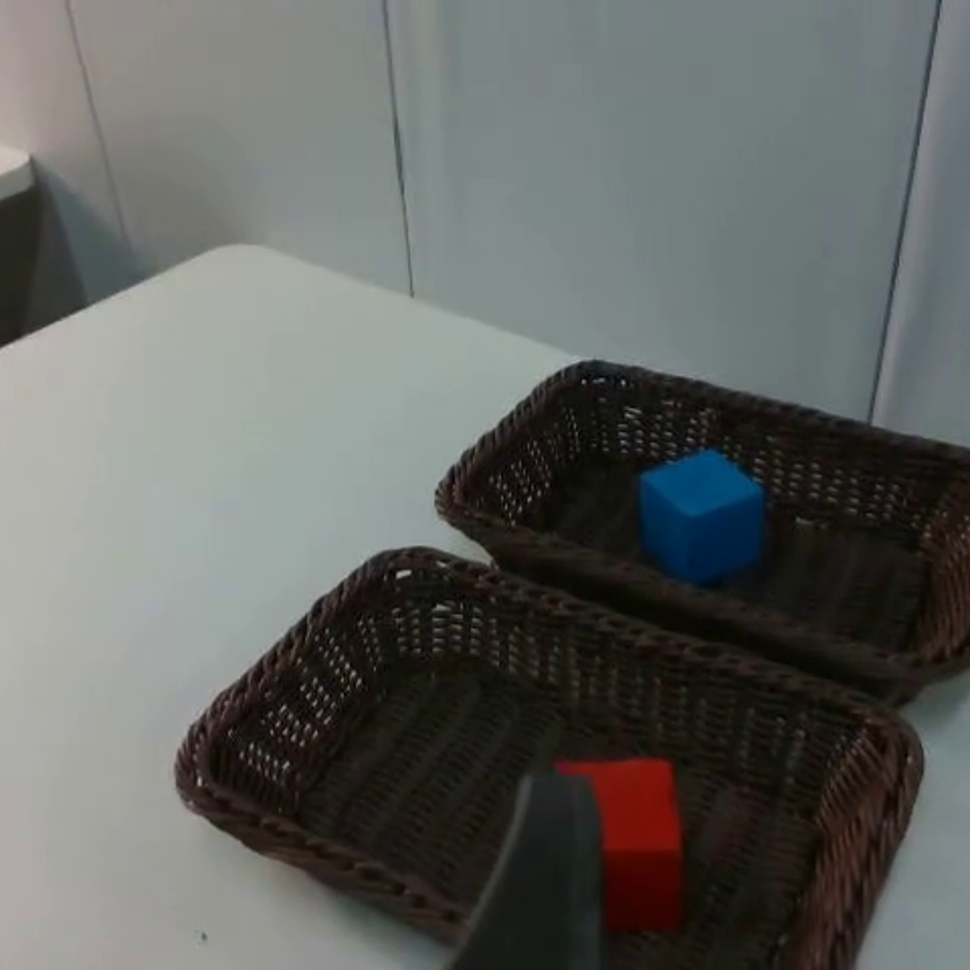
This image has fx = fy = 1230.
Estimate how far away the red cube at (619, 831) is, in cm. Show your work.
Physical size: about 6.9 cm
Endpoints: (617, 763), (622, 930)
Size in pixels = sqrt((622 - 617)^2 + (930 - 763)^2) = 167 px
Distance = focal length * physical size / size in pixels = 1230 * 6.9 / 167 = 50.8 cm
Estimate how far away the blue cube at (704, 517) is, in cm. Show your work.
Physical size: about 6.7 cm
Endpoints: (641, 517), (764, 517)
Size in pixels = 764 - 641 = 123 px
Distance = focal length * physical size / size in pixels = 1230 * 6.7 / 123 = 67.0 cm
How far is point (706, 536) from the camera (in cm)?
66.0
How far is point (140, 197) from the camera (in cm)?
117.7
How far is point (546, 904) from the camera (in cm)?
8.8
